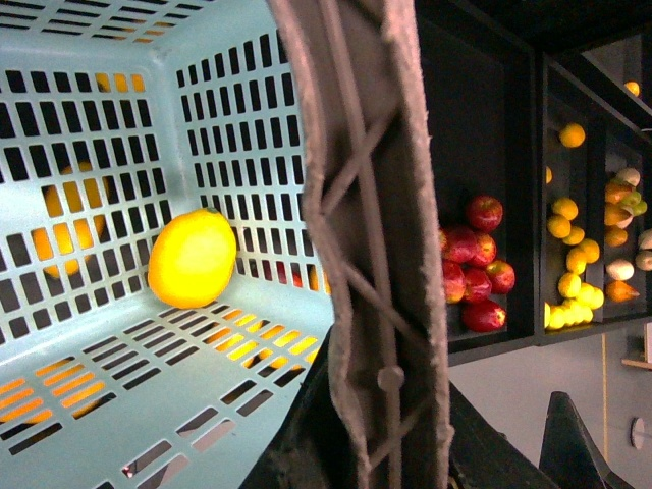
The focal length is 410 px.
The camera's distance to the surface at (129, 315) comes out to 30.8cm.
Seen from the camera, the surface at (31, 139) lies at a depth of 25.4cm.
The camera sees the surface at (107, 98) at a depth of 28.3cm.
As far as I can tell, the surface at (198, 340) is 27.7cm from the camera.
